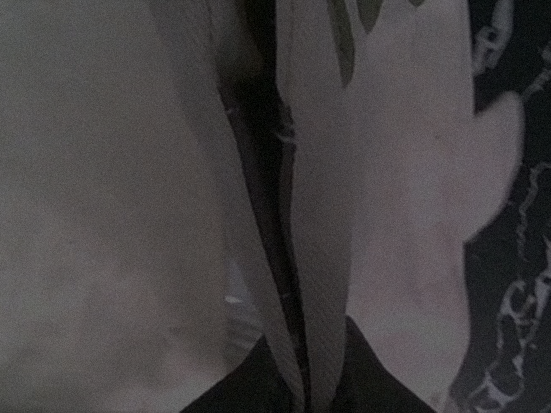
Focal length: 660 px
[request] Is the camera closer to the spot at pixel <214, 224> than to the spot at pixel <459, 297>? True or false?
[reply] true
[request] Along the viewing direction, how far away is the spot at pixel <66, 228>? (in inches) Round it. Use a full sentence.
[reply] In camera coordinates, the spot at pixel <66, 228> has a depth of 10 inches.
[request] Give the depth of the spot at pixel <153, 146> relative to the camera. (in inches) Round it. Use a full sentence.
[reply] The camera sees the spot at pixel <153, 146> at a depth of 10 inches.
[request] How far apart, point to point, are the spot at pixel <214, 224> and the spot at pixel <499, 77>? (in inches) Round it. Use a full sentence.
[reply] The actual distance between the spot at pixel <214, 224> and the spot at pixel <499, 77> is close to 6 inches.
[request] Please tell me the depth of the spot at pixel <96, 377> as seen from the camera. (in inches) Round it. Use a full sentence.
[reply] In this image, the depth of the spot at pixel <96, 377> is roughly 11 inches.
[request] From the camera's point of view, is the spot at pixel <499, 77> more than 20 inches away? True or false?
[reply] false
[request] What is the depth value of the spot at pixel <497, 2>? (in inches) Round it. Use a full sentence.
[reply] The spot at pixel <497, 2> is at a depth of 12 inches.
